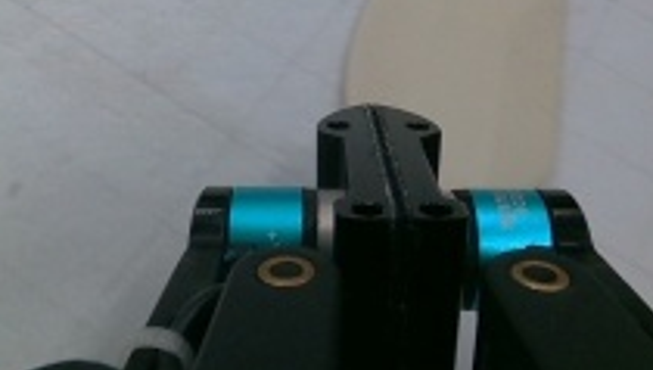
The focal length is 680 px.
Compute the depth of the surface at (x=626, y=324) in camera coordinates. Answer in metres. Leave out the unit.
0.061
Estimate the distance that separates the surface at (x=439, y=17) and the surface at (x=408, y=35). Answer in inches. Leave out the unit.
0.4
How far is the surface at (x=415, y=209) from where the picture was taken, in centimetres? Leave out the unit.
7.4
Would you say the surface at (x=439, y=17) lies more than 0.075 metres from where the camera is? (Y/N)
Y
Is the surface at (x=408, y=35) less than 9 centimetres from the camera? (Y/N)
N
